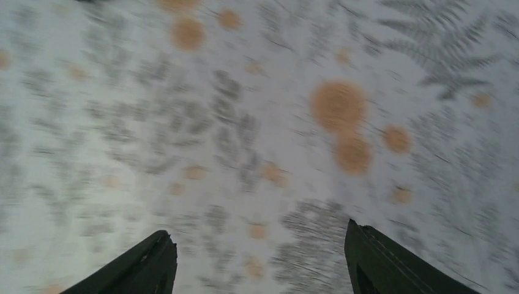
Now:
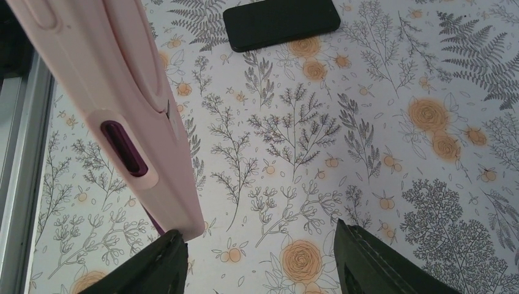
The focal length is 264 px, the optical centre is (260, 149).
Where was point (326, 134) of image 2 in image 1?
[190, 132]
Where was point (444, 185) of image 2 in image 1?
[338, 207]
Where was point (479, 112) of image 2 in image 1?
[408, 103]
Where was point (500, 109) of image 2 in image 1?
[438, 100]
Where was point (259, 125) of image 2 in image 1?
[100, 116]
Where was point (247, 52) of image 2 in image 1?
[91, 2]
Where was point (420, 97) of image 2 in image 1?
[331, 79]
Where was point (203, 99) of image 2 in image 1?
[24, 75]
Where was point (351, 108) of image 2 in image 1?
[231, 94]
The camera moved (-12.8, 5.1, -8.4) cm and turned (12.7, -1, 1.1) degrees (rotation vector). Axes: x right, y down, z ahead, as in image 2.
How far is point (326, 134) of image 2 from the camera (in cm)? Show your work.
Match in image 1: (190, 132)
Lens distortion: small
With the camera's turn undone = (190, 132) rotated by (-12.7, 1, -1.1) degrees = (194, 192)
Parallax in x = 194 − 326 = -132 px
Pixels from centre = 194 − 260 = -66 px
Depth = (focal length × move right − pixels from centre × move ahead) / parallax = (264 × (-12.8) − (-66) × (-8.4)) / (-132) = (-3379.2 − 554.4) / (-132) = -3933.6 / (-132) = 29.8 cm
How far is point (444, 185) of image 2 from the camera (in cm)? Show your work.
Match in image 1: (338, 207)
Lens distortion: small
With the camera's turn undone = (338, 207) rotated by (-12.7, 1, -1.1) degrees = (351, 271)
Parallax in x = 351 − 444 = -93 px
Pixels from centre = 351 − 260 = 91 px
Depth = (focal length × move right − pixels from centre × move ahead) / parallax = (264 × (-12.8) − 91 × (-8.4)) / (-93) = (-3379.2 − (-764.4)) / (-93) = -2614.8 / (-93) = 28.1 cm
